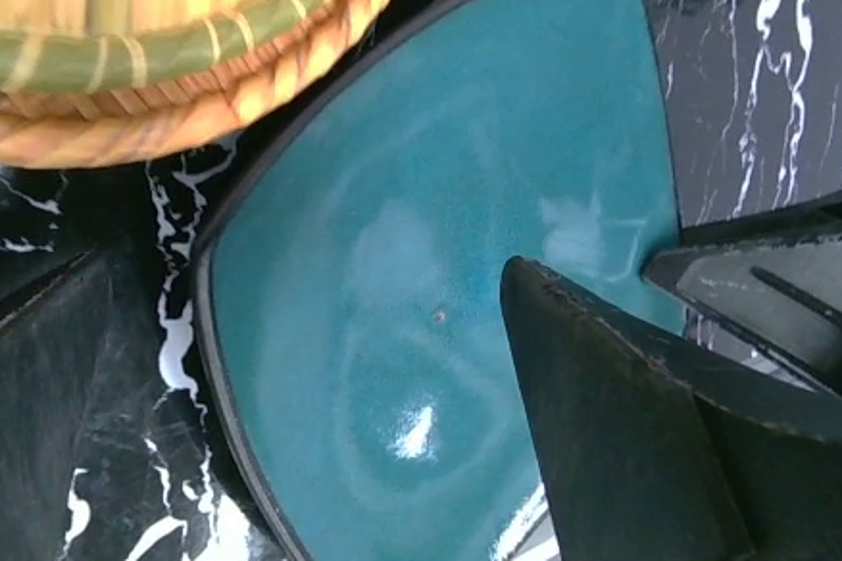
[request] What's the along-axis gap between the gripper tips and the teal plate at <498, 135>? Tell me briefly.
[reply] About 6.7 centimeters along the axis.
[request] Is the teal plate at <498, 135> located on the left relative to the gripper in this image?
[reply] No.
